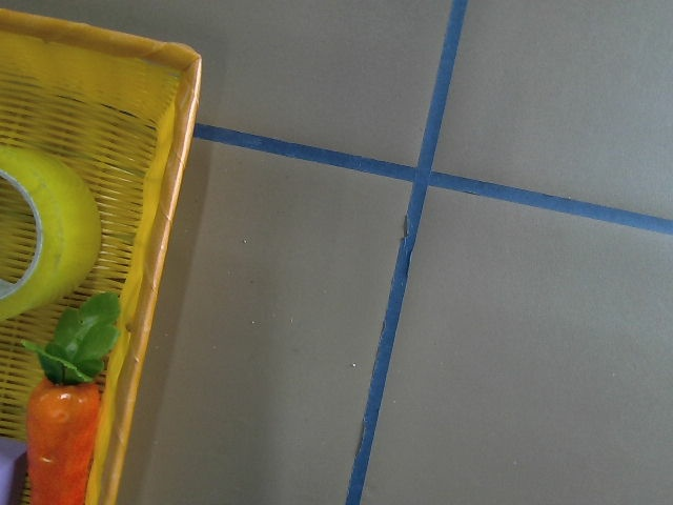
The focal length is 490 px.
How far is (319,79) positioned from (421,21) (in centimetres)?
8.2

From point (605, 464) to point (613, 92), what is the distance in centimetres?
26.8

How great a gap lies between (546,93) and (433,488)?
294 mm

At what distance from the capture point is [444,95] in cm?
34.1

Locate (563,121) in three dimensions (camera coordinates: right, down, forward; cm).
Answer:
(15.9, -9.1, 34.3)

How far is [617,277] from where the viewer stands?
1.142 ft

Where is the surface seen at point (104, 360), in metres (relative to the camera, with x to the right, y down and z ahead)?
(-0.155, 0.073, 0.324)

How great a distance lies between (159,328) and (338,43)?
23.6 cm

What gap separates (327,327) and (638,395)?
23.2cm

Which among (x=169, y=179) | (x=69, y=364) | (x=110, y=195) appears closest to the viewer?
(x=169, y=179)

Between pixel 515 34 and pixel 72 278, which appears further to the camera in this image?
pixel 515 34

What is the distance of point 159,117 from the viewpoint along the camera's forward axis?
1.046 feet

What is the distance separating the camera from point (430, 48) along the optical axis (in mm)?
340

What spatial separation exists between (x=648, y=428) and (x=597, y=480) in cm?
5.3

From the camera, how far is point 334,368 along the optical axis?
1.141 ft

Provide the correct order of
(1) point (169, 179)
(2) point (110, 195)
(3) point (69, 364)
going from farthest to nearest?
(2) point (110, 195) > (3) point (69, 364) > (1) point (169, 179)

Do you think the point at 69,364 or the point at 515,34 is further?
the point at 515,34

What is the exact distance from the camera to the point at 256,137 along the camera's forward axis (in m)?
0.340

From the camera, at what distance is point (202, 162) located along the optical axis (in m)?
0.340

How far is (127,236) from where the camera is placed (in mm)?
339

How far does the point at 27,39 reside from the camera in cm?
28.0

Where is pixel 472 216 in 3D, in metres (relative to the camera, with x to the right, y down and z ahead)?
(0.096, -0.025, 0.345)
